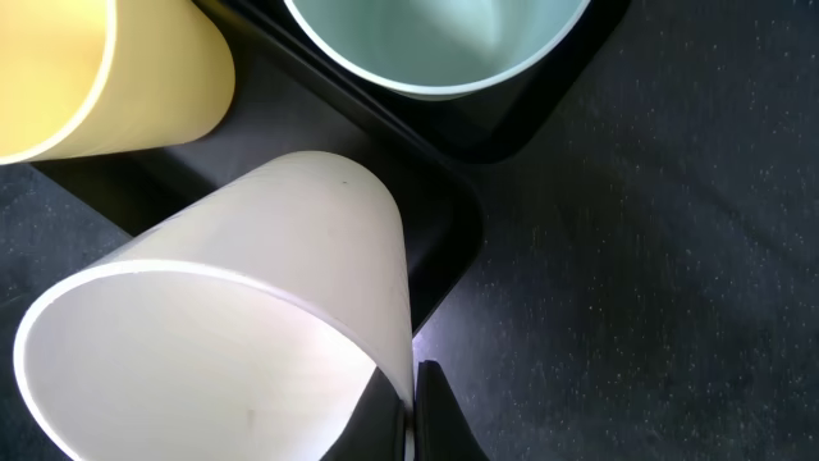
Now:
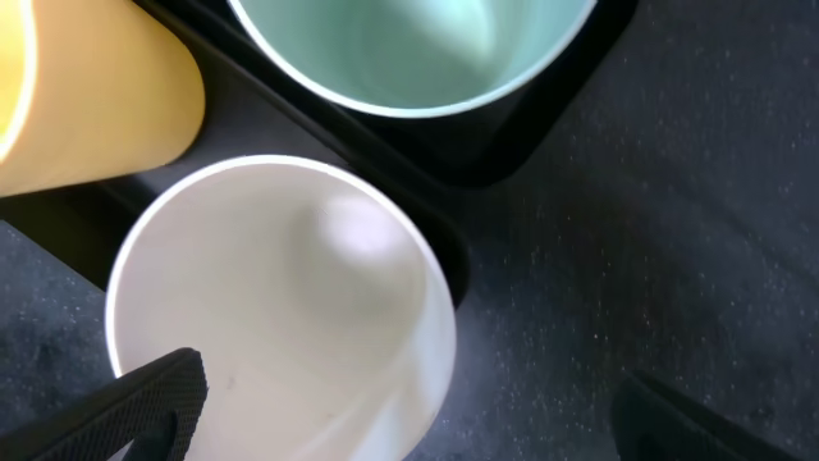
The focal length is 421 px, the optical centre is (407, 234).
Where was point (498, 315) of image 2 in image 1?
[501, 287]
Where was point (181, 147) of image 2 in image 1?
[211, 127]
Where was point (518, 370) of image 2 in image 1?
[519, 339]
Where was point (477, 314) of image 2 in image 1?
[482, 286]
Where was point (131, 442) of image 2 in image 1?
on the gripper
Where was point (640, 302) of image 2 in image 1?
[632, 277]
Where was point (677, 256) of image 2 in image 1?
[666, 234]
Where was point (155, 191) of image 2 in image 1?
[184, 169]
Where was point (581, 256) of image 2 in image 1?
[578, 233]
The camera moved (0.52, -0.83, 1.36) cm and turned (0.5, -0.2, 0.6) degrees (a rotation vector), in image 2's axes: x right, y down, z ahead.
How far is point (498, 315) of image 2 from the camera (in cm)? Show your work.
Match in image 1: (501, 287)
Lens distortion: small
Corrected for the turn = (501, 287) rotated by (-0.5, 0.2, -0.6) degrees = (503, 290)
Parallax in y = 290 − 315 = -25 px
Pixels from centre = 290 − 234 = 56 px
Depth = (focal length × move down − pixels from centre × move ahead) ÷ parallax = (421 × (-0.83) − 56 × 1.36) ÷ (-25) = (-349.43 − 76.16) ÷ (-25) = -425.59 ÷ (-25) = 17.0 cm
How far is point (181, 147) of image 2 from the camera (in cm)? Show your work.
Match in image 1: (211, 127)
Lens distortion: small
Corrected for the turn = (211, 127) rotated by (-0.5, 0.2, -0.6) degrees = (212, 133)
Parallax in x = 212 − 181 = 31 px
Pixels from centre = 212 − 407 = -195 px
Depth = (focal length × move right − pixels from centre × move ahead) ÷ parallax = (421 × 0.52 − (-195) × 1.36) ÷ 31 = (218.92 − (-265.2)) ÷ 31 = 484.12 ÷ 31 = 15.6 cm
